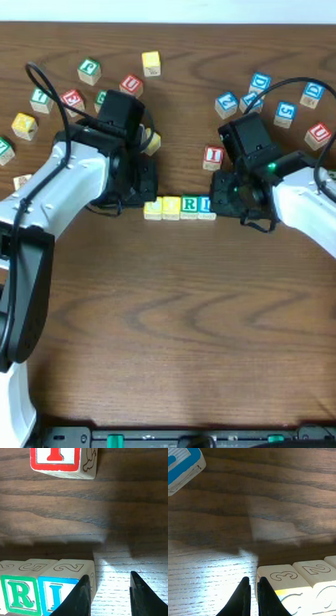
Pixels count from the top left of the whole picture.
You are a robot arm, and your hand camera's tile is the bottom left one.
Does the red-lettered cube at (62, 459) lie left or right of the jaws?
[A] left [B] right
[A] left

